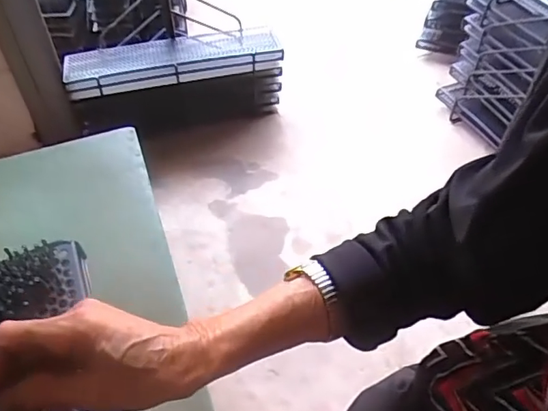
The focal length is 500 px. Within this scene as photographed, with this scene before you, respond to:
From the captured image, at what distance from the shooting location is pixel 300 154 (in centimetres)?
183.3

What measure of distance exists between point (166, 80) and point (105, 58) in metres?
0.26

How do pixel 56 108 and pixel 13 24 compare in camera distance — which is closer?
pixel 13 24

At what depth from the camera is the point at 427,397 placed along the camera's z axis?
1.417 ft

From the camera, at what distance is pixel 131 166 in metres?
0.62

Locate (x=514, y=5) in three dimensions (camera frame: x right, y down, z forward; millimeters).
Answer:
(574, -482, 1263)

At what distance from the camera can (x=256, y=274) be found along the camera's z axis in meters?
1.24

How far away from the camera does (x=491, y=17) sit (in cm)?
133.0

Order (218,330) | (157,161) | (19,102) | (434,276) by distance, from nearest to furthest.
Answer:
(218,330)
(434,276)
(19,102)
(157,161)

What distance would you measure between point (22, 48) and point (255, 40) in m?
0.67

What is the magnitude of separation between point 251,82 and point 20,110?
68.1 cm

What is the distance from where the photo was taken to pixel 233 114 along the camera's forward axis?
157.5 centimetres

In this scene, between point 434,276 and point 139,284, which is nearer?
point 434,276

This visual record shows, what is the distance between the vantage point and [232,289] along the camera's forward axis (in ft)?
3.96

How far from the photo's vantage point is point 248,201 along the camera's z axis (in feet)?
4.53

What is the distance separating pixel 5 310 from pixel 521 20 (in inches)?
51.28

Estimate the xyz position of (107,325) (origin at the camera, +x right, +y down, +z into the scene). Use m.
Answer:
(-0.104, 0.075, 0.304)

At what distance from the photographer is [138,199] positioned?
58.8 centimetres

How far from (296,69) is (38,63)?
2.414 ft

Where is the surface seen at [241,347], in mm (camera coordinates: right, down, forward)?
(-22, 97, 342)

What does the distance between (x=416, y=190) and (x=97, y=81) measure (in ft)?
3.58

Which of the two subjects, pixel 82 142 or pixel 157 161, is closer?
pixel 82 142

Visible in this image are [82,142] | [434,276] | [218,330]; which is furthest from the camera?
[82,142]
